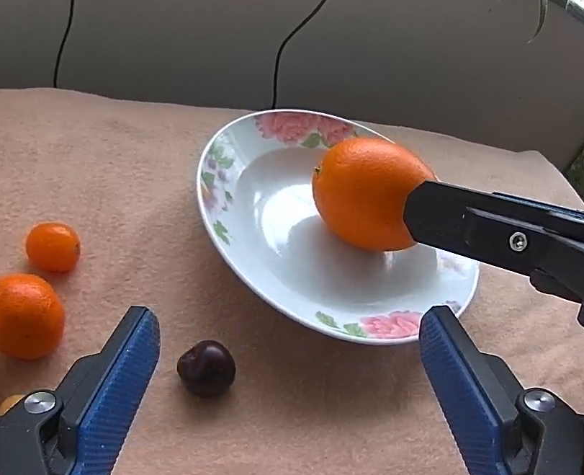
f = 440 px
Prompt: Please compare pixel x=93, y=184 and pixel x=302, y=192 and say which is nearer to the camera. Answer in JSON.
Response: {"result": "pixel x=93, y=184"}

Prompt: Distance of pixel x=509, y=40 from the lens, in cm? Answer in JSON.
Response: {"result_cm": 51.7}

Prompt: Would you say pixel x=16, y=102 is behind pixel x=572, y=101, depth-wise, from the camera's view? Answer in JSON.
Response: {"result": false}

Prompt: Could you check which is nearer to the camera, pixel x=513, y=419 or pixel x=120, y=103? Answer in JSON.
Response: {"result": "pixel x=513, y=419"}

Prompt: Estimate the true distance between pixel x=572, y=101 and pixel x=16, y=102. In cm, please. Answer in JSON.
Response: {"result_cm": 81.0}

